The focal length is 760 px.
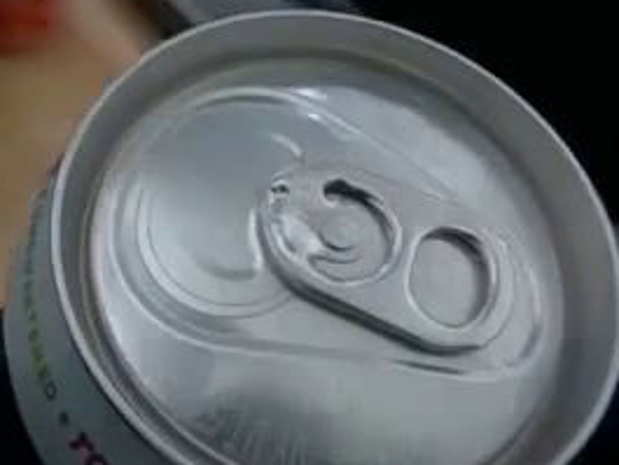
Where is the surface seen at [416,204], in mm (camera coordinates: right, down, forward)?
(10, -3, 79)

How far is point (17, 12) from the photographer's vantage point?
0.44m

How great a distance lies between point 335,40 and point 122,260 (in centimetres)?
3.6

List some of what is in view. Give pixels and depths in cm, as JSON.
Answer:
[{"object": "red-and-white soda can", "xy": [330, 279], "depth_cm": 7.2}]

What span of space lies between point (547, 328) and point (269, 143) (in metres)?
0.03

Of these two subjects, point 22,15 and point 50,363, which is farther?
point 22,15

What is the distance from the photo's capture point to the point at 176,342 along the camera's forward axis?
65 millimetres

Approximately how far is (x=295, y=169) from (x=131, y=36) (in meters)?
0.47

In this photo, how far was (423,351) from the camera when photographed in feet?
0.24

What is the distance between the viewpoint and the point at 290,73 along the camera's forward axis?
0.278 feet

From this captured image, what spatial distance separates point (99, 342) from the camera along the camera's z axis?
64 mm

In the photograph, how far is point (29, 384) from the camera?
0.235 feet

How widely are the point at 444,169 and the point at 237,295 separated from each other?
0.03m

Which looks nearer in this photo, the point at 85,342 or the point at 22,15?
the point at 85,342

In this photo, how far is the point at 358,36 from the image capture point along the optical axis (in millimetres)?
86

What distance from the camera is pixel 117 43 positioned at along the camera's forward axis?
0.50m

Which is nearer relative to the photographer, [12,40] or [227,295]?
[227,295]

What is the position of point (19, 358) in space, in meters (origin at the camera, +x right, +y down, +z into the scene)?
(-0.029, 0.013, 0.073)
